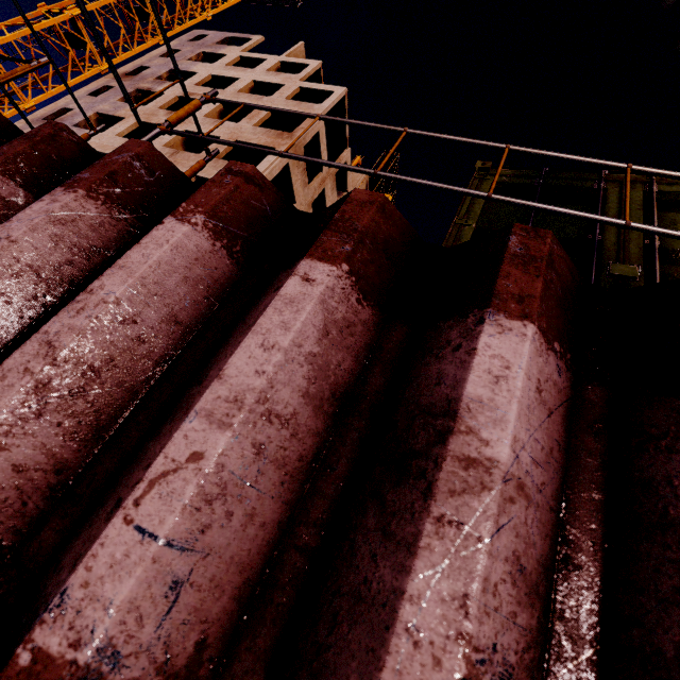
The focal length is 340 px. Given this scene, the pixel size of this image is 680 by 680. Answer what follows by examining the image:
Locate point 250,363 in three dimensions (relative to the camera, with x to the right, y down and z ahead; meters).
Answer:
(-0.20, 0.05, 0.77)

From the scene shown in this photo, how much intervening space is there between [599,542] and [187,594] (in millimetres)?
777

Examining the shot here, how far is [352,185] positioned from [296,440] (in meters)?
33.7

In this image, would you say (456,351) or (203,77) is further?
(203,77)

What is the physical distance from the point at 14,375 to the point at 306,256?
0.75m

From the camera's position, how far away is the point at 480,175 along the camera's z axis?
10.7 feet

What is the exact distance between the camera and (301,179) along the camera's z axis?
2220 centimetres

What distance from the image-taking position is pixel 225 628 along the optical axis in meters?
0.61

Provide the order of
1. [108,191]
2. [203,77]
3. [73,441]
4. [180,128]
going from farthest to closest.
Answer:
[203,77]
[180,128]
[108,191]
[73,441]

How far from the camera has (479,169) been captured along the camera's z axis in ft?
10.9

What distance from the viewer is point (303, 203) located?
77.0 feet

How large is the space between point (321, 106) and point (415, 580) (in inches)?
1069

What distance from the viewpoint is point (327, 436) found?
81cm

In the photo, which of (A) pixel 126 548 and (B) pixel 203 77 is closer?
(A) pixel 126 548

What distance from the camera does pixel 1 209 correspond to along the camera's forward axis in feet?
4.35

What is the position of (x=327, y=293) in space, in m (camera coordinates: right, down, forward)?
(-0.03, -0.12, 0.89)

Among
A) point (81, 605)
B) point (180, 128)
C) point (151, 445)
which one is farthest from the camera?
point (180, 128)

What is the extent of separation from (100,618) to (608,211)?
141 inches

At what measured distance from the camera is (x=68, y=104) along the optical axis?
982 inches

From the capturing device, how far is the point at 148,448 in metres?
0.75

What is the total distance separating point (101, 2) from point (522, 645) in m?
29.3

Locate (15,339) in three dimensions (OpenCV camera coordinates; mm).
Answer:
(-979, -2, 1025)

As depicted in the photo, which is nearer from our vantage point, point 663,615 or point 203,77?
point 663,615
